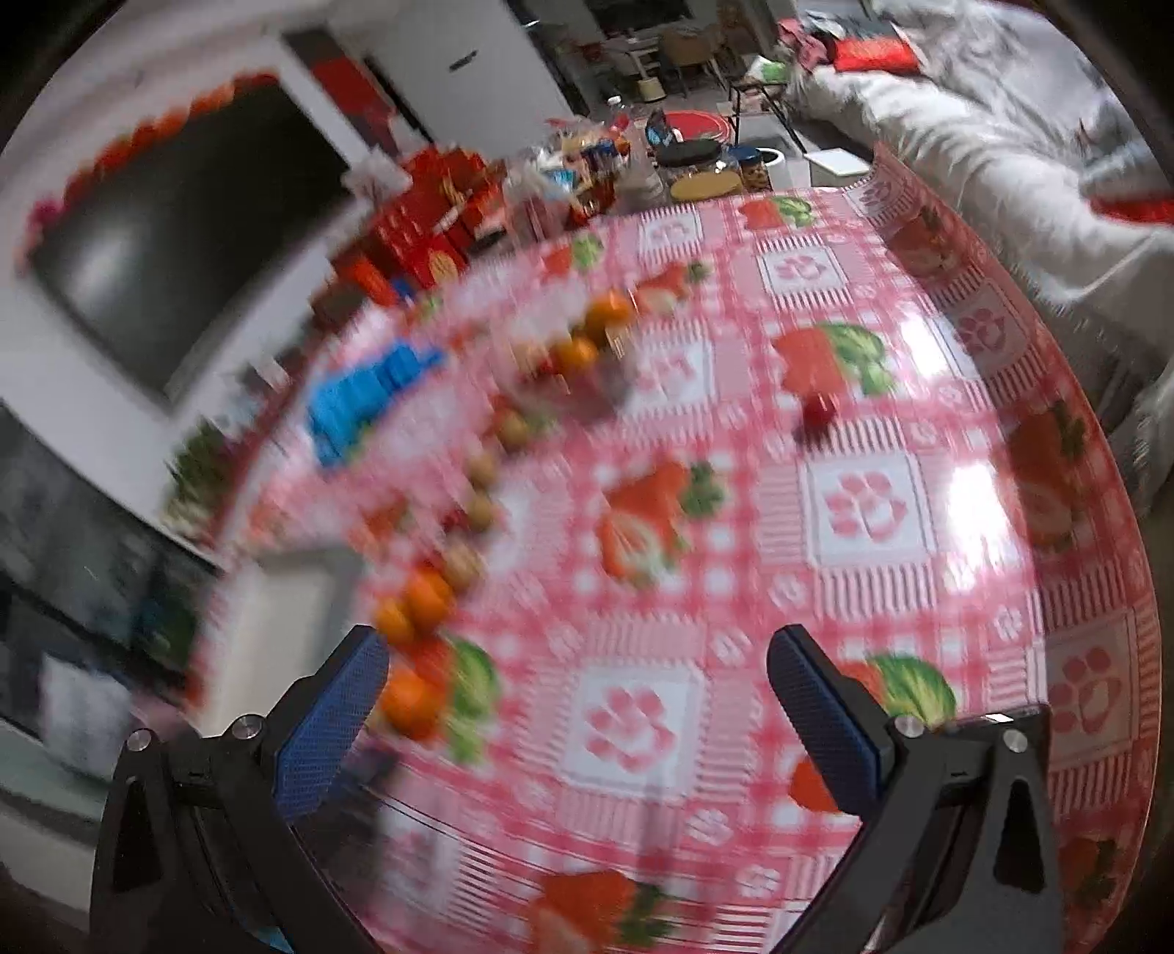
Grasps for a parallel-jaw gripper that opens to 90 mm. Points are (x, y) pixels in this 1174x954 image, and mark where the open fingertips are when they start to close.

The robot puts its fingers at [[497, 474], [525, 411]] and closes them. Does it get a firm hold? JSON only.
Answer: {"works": false, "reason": "blocked"}

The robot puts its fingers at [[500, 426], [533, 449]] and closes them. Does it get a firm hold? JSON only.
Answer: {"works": true}

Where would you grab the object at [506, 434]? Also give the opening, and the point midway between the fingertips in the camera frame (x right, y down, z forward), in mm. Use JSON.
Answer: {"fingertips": [[484, 439], [542, 443]], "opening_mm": 64, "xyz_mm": [-53, -50, 367]}

